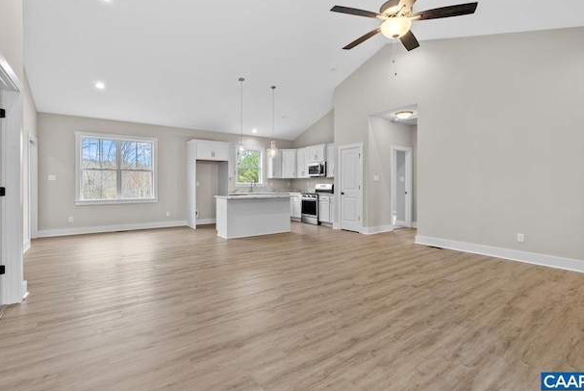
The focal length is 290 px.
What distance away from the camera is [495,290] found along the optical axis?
3.23 meters

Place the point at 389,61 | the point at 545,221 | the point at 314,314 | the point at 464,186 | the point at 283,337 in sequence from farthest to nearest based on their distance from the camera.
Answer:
the point at 389,61 → the point at 464,186 → the point at 545,221 → the point at 314,314 → the point at 283,337

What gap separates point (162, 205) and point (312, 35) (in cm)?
562

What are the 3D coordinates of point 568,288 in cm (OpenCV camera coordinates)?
(311, 105, 332)

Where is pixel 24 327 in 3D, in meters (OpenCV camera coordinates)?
(-2.16, 1.07, 2.34)

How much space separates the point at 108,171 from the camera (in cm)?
716

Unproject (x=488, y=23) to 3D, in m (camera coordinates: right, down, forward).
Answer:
(2.99, -2.62, 4.46)

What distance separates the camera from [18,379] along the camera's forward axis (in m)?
1.71

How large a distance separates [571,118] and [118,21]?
6.66m

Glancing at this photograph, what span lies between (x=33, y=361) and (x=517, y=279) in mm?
4762

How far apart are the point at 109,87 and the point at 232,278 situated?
194 inches

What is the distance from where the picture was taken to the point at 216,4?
170 inches

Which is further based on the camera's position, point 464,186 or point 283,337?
point 464,186

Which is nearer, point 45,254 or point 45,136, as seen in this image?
point 45,254

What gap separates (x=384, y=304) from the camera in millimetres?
2816

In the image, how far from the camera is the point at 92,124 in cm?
695

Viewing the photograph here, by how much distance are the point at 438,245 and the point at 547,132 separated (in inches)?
94.7

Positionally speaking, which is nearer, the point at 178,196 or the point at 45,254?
the point at 45,254

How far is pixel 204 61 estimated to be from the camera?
555cm

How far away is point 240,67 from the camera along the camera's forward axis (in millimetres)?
5927

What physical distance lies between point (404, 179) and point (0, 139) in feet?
25.9

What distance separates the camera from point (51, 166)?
6.45 m

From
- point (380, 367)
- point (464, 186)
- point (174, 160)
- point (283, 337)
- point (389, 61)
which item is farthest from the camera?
point (174, 160)
